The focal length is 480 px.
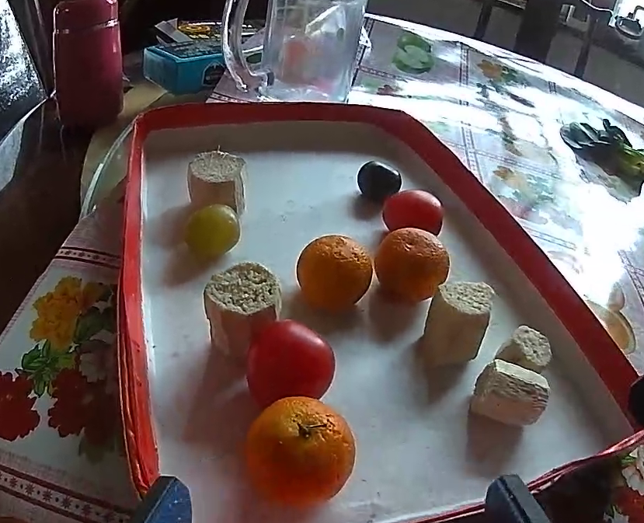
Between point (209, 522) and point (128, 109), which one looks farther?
point (128, 109)

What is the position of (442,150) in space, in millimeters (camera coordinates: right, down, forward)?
(84, -81, 328)

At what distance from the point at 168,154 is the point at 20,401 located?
0.20m

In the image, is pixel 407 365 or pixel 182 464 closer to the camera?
pixel 182 464

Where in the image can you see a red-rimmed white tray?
[134, 280]

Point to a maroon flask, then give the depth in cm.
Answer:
(85, 60), 39.2 cm

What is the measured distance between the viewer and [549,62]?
1.44 meters

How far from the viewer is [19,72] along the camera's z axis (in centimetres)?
59.3

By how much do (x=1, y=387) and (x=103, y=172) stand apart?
0.18 metres

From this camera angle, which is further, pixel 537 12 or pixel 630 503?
pixel 537 12

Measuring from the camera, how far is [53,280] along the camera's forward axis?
0.22m

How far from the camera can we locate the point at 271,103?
342 mm

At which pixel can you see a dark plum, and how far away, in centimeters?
[380,180], 29.4 centimeters

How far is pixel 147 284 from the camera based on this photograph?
220 millimetres

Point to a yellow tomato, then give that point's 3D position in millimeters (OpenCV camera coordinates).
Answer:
(212, 229), at (-53, -17, 232)

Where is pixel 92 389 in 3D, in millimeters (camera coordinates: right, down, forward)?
(-94, 49, 175)

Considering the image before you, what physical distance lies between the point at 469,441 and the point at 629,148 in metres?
0.45

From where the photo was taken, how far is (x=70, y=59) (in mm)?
386

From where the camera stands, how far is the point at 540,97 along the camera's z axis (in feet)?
1.76

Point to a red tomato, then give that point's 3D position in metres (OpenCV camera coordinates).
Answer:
(290, 361), at (-0.011, 0.034, 0.162)

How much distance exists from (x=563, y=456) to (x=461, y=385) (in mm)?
56

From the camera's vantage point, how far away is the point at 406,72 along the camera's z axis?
1.683 ft
